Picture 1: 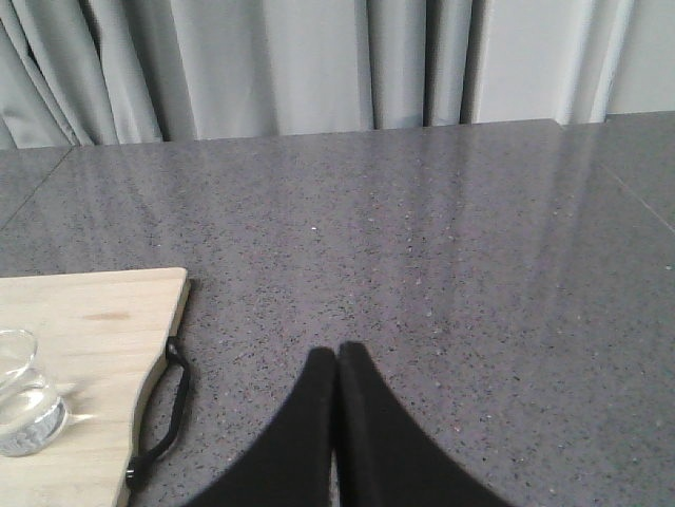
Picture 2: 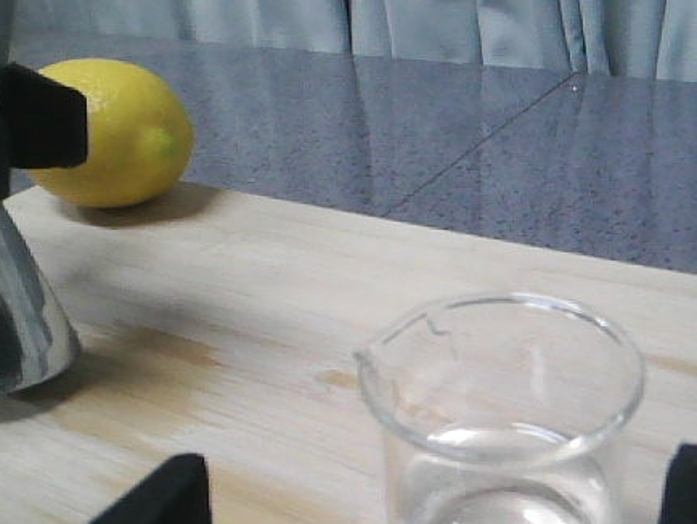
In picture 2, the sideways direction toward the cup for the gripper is right.
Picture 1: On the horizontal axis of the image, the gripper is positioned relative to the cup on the right.
